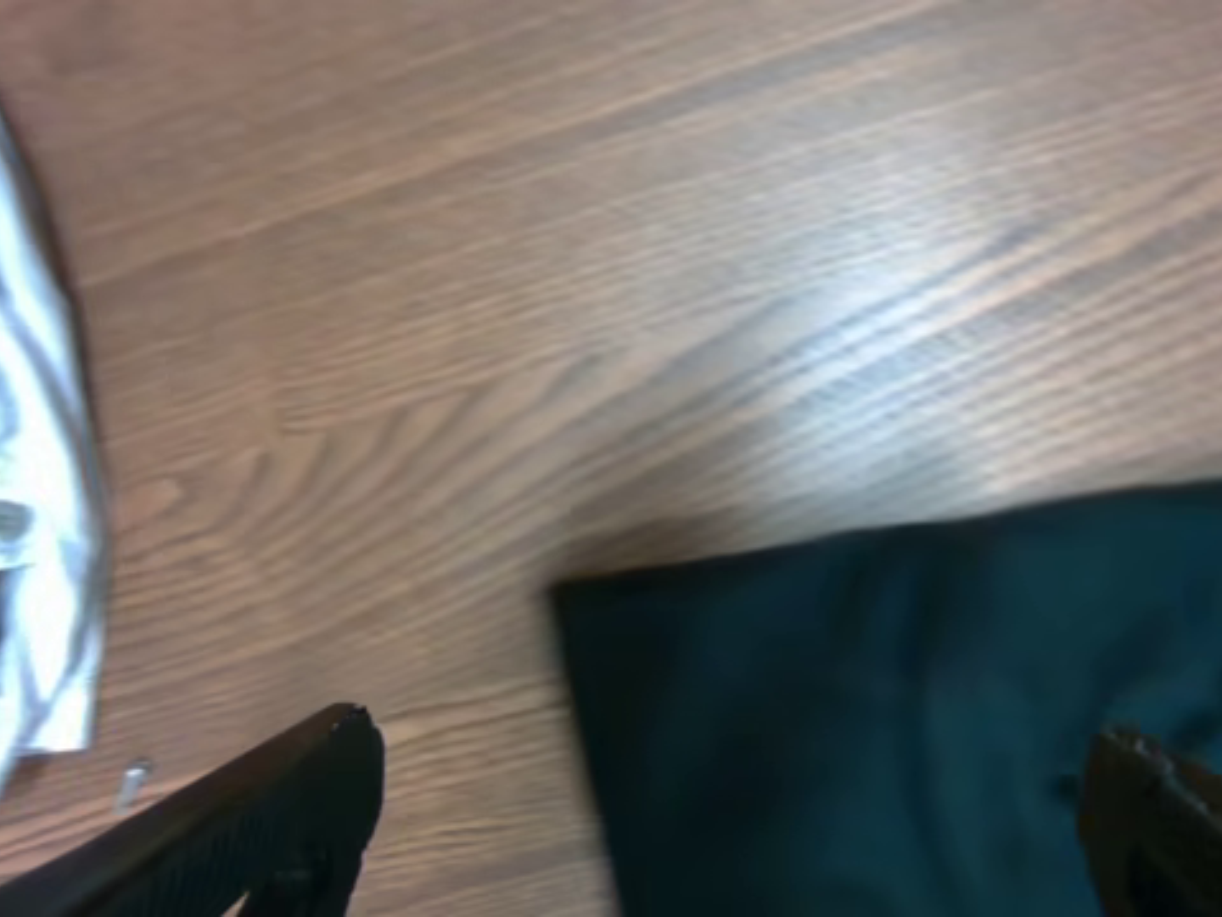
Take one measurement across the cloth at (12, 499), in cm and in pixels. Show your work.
Real span: about 24.7 cm
Edge pixels: (12, 151), (12, 767)
Span in pixels = 767 - 151 = 616 px
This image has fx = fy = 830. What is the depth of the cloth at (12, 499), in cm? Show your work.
Depth = focal length * real span / span in pixels = 830 * 24.7 / 616 = 33.3 cm
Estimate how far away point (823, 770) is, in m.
0.333
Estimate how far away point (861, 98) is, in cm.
32.9
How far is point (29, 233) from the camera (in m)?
0.323
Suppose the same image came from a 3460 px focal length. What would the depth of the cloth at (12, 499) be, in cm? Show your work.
Depth = focal length * real span / span in pixels = 3460 * 24.7 / 616 = 138.7 cm
